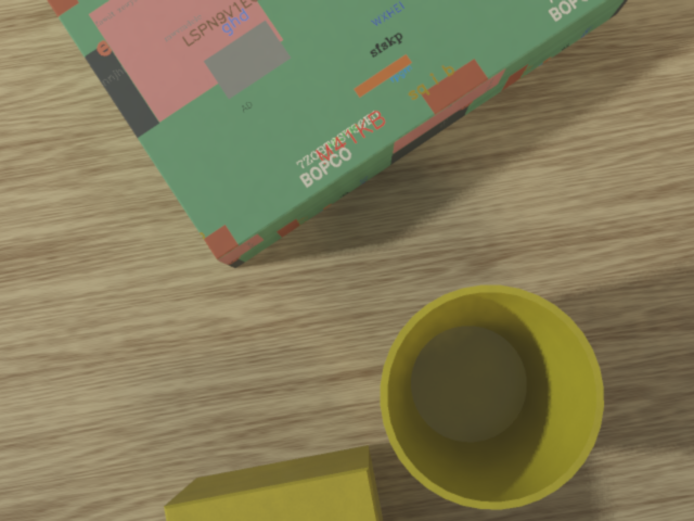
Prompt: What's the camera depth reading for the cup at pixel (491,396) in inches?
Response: 18.0 inches

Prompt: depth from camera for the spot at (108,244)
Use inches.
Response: 18.5 inches

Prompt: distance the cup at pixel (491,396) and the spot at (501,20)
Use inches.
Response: 7.1 inches

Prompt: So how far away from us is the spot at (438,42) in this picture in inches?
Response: 16.3 inches

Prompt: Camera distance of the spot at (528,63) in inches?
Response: 17.4 inches

